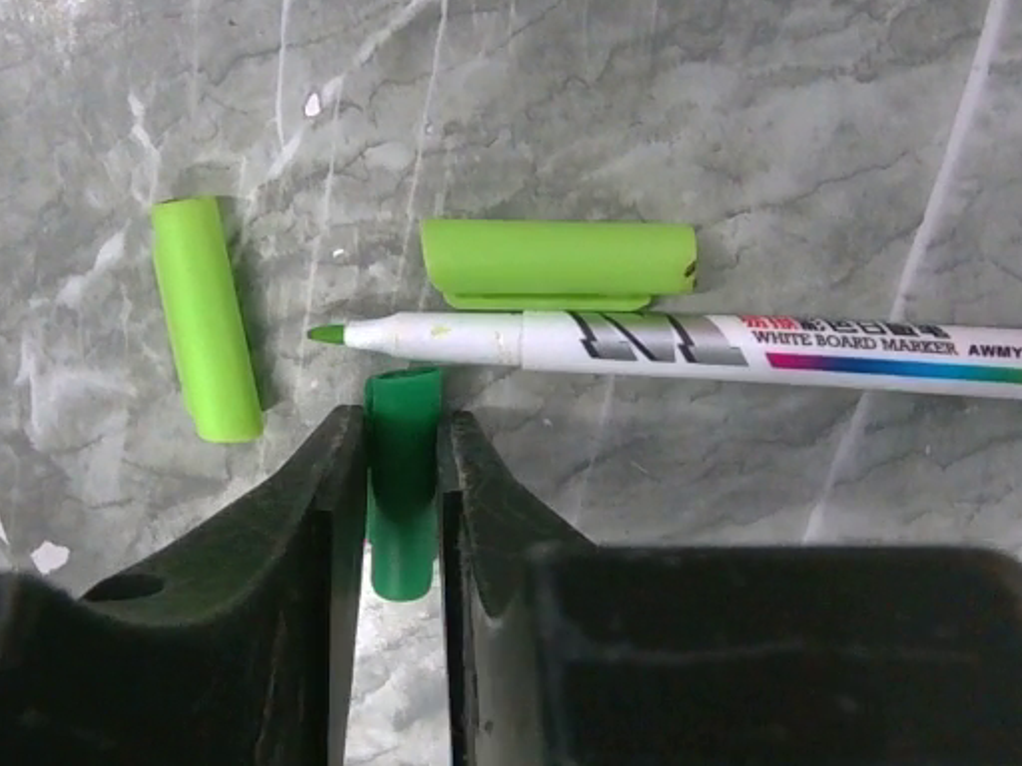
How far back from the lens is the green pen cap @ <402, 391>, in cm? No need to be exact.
14 centimeters, roughly.
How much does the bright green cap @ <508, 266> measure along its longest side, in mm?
41 millimeters or so.
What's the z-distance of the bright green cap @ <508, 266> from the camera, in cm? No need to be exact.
Close to 13 centimeters.
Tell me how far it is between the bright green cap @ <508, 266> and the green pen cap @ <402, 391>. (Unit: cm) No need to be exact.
roughly 3 centimeters
